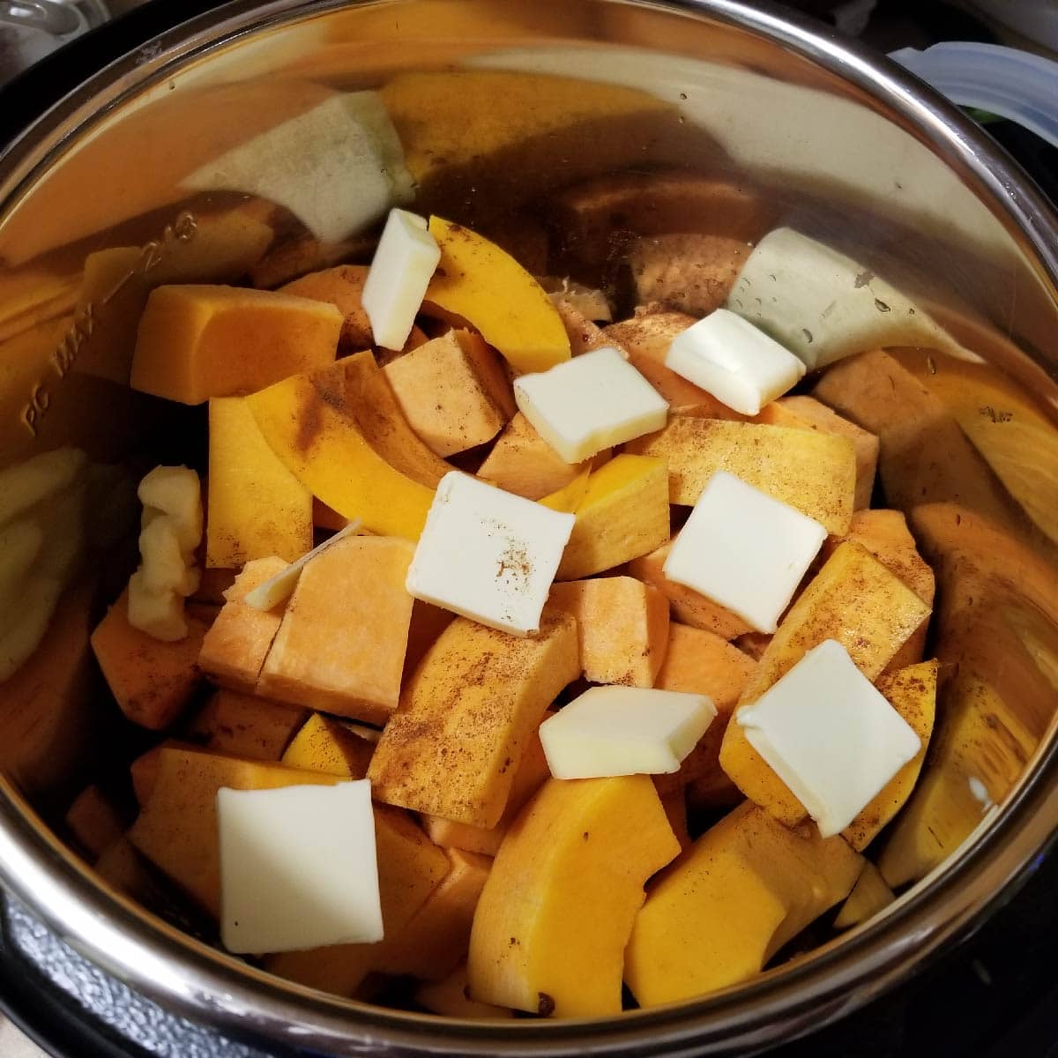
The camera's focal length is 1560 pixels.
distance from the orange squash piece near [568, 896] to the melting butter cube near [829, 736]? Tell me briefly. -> Roughly 6.5 centimeters in a straight line.
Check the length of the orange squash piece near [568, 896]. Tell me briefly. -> I'd guess 5.2 centimeters.
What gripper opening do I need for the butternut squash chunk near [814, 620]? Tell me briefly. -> Probably around 2.4 centimeters.
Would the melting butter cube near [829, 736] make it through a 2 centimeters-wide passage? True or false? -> false
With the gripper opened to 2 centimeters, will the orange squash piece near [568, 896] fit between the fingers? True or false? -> false
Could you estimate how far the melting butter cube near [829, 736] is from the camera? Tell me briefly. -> The melting butter cube near [829, 736] sits about 32.9 centimeters away.
